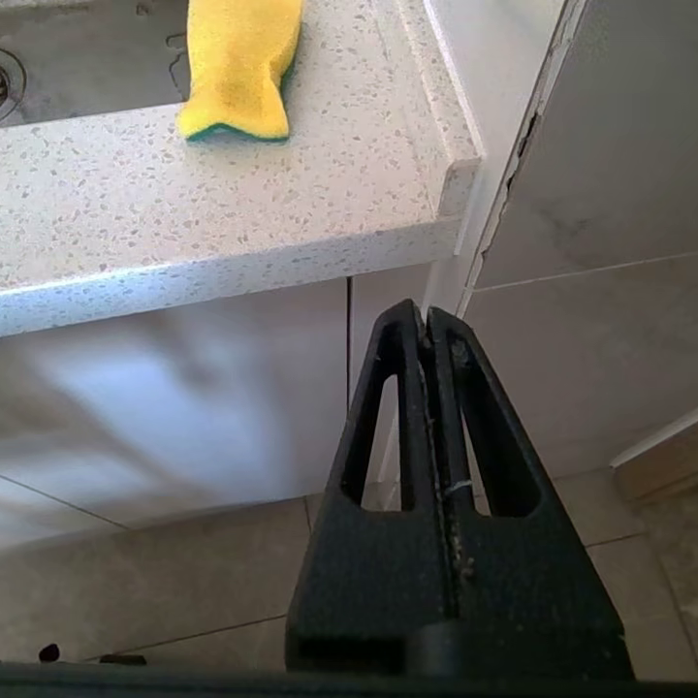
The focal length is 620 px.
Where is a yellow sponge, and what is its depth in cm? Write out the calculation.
Location: (241, 30)
Edges: (190, 64), (284, 73)
Apparent size = √((284 − 190)² + (73 − 64)²) = 94 px
Actual size ≈ 4.9 cm
Depth = focal length × actual size / apparent size = 620 × 4.9 / 94 = 32.3 cm
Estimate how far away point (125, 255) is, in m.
0.29
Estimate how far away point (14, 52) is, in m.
0.63
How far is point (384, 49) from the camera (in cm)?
33.6
